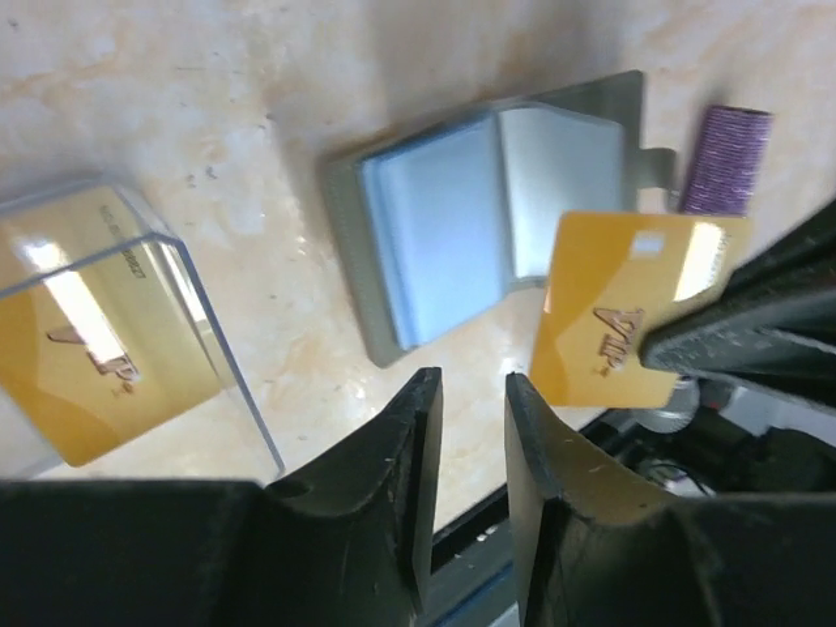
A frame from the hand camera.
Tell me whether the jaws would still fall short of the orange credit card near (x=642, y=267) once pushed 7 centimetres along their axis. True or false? false
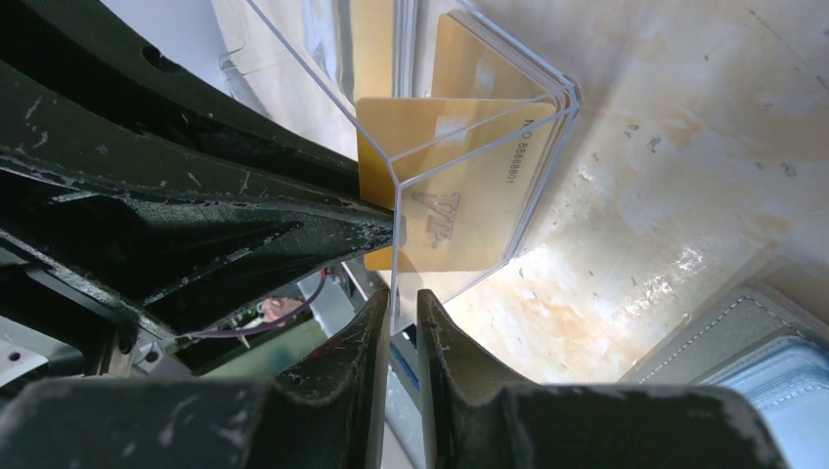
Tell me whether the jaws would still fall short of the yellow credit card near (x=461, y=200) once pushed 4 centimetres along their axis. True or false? false
